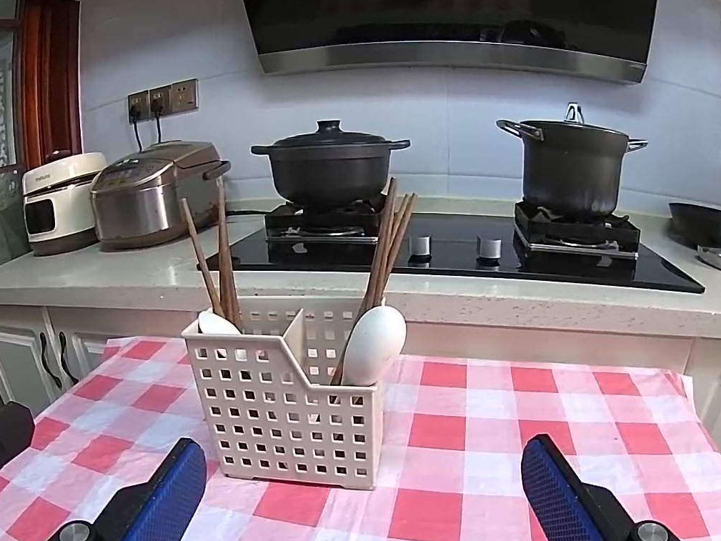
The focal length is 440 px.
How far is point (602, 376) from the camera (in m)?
0.511
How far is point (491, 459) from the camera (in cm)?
39.3
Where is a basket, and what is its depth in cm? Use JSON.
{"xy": [276, 415], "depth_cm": 34.0}
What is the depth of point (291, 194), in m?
0.779
